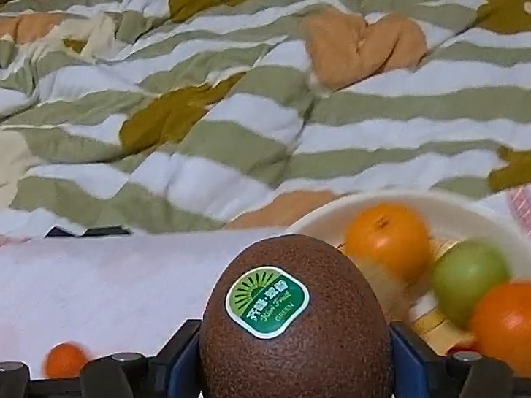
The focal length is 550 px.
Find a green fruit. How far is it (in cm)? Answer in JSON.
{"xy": [469, 269], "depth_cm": 31.7}
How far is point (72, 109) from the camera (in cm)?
87.7
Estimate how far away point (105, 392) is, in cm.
8.5
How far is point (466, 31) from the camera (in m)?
0.93
